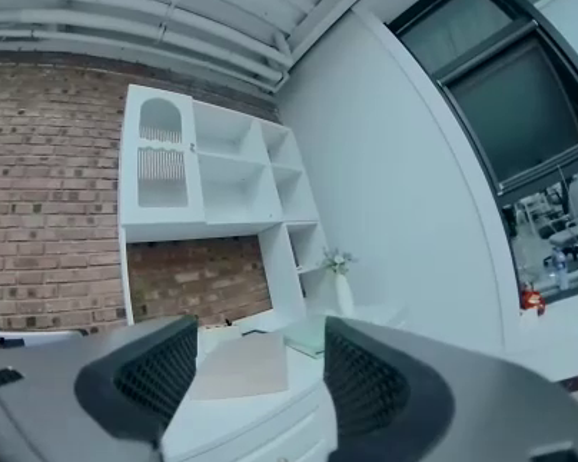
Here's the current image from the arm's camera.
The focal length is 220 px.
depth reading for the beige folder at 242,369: 18.9 inches
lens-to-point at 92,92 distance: 30.1 inches
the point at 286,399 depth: 16.0 inches
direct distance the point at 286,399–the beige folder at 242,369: 5.2 inches
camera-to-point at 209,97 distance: 52.2 inches
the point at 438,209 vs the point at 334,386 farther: the point at 438,209
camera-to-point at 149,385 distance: 2.3 inches
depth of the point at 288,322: 41.8 inches
